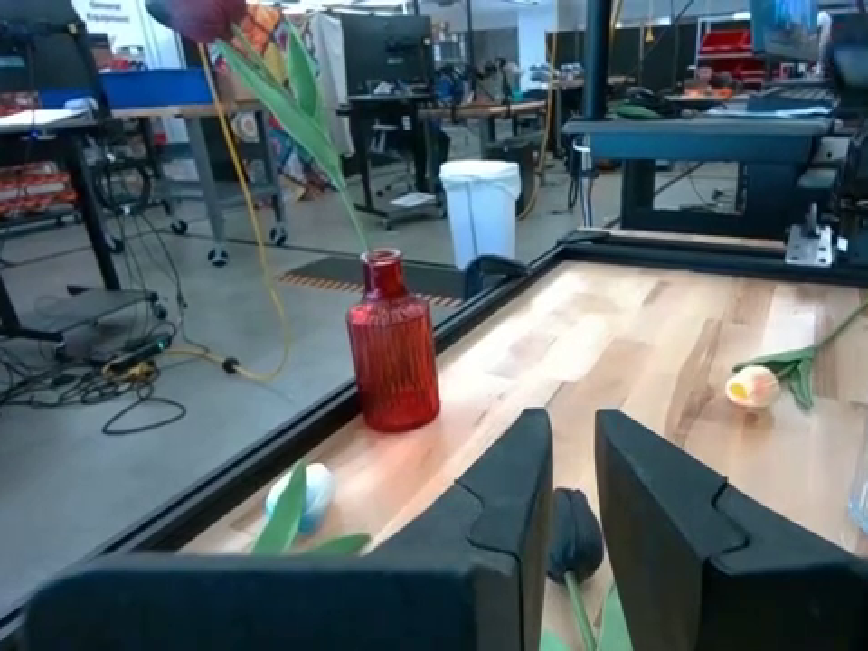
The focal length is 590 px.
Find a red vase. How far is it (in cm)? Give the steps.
Position in the image: (389, 317)
Edges: (379, 249), (403, 428)
Size in the image = sqrt((403 - 379)**2 + (428 - 249)**2) = 181 px
Physical size ~ 13.0 cm
Depth = focal length * physical size / size in the image = 590 * 13.0 / 181 = 42.4 cm
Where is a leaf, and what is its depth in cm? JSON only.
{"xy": [275, 539], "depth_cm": 29.8}
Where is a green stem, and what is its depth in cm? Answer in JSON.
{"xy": [570, 577], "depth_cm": 28.5}
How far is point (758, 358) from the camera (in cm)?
47.5
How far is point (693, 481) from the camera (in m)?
0.07
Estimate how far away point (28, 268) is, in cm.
350.3
